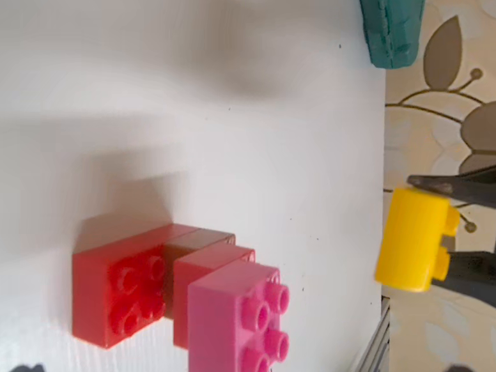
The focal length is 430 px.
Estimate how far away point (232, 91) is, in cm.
26.9
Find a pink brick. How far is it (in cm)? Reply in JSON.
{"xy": [238, 300], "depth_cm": 13.4}
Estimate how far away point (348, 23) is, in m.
0.476
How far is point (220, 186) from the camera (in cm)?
26.1
